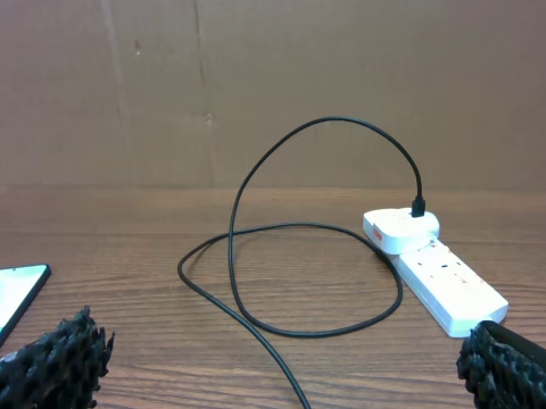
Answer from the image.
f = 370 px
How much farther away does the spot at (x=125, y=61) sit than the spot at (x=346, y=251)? The spot at (x=125, y=61) is 13.6 cm farther back.
